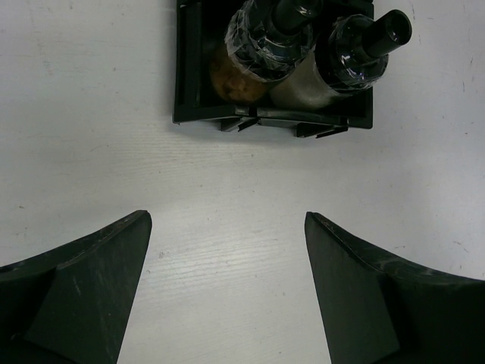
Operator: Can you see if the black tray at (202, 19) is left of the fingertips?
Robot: yes
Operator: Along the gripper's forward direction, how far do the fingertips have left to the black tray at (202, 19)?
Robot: 0.198 m
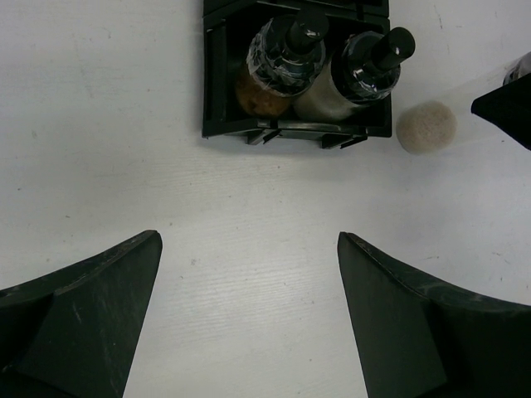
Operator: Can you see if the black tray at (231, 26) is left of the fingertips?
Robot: yes
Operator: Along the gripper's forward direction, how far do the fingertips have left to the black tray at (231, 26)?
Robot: 0.252 m
